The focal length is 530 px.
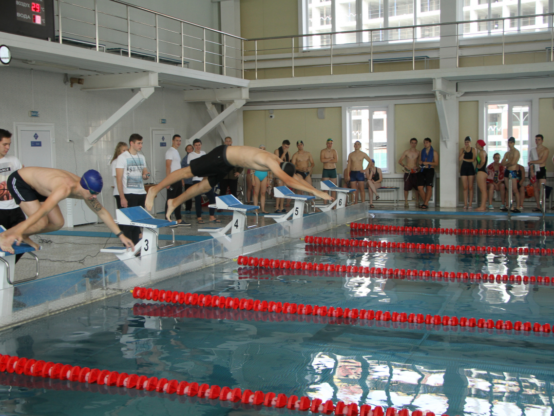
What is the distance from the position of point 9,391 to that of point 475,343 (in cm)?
282

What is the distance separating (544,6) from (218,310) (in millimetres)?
10512

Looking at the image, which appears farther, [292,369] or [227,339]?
[227,339]

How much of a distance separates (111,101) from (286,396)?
8.43m

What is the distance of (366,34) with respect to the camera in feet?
41.1

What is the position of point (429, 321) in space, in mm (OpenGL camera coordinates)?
(1119, -832, -3877)

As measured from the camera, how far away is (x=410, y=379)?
2.87 metres

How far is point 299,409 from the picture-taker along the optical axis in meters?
2.57

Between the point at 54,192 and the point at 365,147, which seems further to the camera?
the point at 365,147

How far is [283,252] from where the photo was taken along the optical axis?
6.65 meters

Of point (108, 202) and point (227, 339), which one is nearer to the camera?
point (227, 339)

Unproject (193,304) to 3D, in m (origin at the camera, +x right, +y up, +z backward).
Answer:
(-0.71, -0.82, -4.46)

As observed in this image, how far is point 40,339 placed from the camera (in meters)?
3.55

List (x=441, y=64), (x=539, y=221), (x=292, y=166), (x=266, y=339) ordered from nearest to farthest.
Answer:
(x=266, y=339) → (x=292, y=166) → (x=539, y=221) → (x=441, y=64)

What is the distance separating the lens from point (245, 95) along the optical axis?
38.1ft

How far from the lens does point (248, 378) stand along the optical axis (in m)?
2.94

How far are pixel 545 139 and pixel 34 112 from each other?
32.5 ft

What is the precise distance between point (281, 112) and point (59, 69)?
5.96 meters

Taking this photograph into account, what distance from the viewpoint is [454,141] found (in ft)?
37.6

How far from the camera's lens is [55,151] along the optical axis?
869cm

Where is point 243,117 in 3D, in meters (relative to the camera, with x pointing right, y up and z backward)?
(-0.87, 2.34, -13.55)

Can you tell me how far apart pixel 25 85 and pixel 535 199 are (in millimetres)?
9654

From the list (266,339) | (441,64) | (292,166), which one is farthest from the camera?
(441,64)
